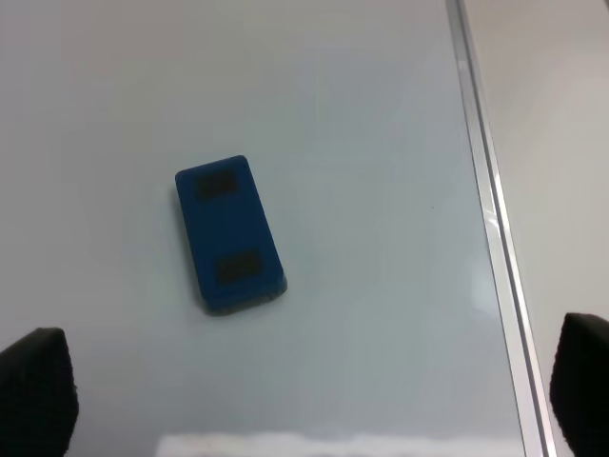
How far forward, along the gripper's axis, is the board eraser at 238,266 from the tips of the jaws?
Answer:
About 0.243 metres
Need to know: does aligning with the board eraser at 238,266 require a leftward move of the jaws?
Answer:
Yes
